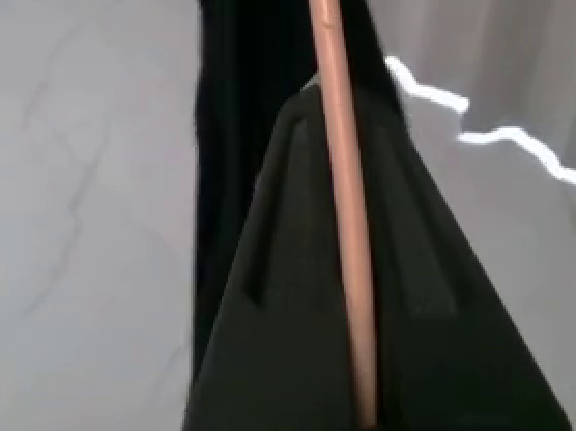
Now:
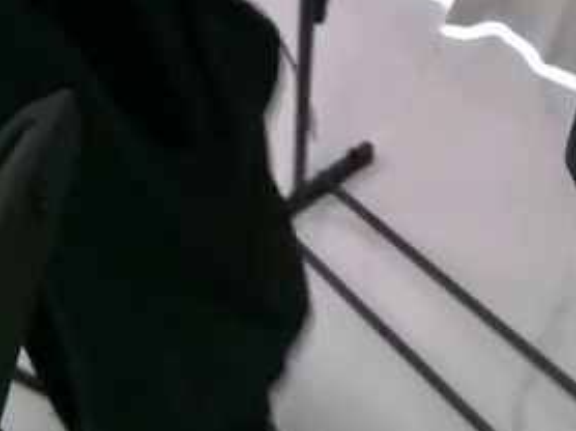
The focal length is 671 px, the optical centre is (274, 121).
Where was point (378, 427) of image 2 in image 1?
out of view
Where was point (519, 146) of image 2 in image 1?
[543, 253]
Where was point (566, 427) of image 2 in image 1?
out of view
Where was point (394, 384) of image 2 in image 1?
out of view
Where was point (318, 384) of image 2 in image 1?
out of view
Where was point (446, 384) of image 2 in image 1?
out of view
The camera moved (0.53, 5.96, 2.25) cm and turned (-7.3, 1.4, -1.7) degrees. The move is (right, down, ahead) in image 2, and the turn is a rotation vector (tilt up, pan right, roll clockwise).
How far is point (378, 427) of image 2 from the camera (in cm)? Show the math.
In image 1: out of view, so can't triangulate
Depth ≈ 103.9 cm
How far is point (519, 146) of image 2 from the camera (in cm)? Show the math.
In image 1: (543, 253)
Lens distortion: small
Without the rotation = (543, 253) rotated by (7.3, -1.4, 1.7) degrees = (517, 173)
Shift in y = 173 - 146 = 27 px
Pixels from centre = 173 - 121 = 52 px
Depth = (focal length * move down - pixels from centre * move ahead) / shift = (671 * 5.96 - 52 * 2.25) / 27 = (3999.16 - 117) / 27 = 3882.16 / 27 = 143.8 cm
